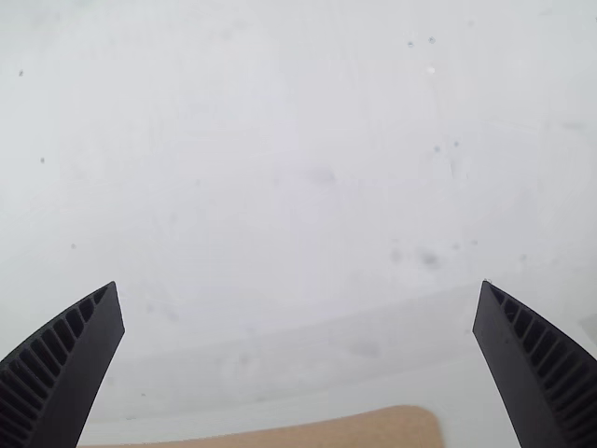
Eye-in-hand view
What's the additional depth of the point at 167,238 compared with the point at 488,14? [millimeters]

122 millimeters

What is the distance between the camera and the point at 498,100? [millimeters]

638 millimeters

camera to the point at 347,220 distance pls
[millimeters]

706 millimeters

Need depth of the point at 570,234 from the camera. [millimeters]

697 millimeters

